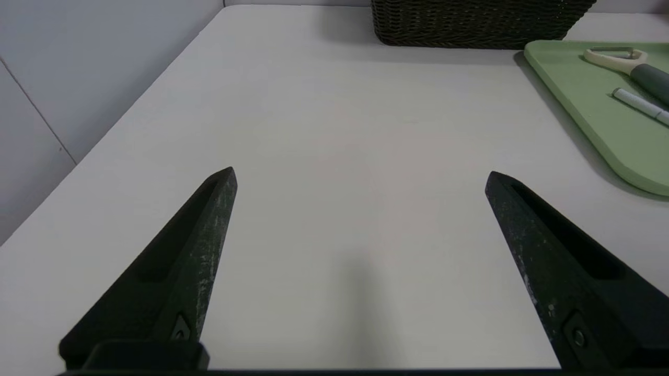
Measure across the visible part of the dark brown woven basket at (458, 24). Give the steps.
Physical size ≈ 23.6 cm
Edges: (374, 24), (573, 24)
Apparent size = 573 - 374 = 199 px
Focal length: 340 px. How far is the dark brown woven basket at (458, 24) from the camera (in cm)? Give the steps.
Depth = focal length · physical size / apparent size = 340 · 23.6 / 199 = 40.3 cm
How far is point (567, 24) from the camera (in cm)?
39.6
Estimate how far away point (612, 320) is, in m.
0.066
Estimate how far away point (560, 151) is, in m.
0.282
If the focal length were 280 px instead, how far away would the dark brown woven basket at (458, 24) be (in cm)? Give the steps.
Depth = focal length · physical size / apparent size = 280 · 23.6 / 199 = 33.2 cm
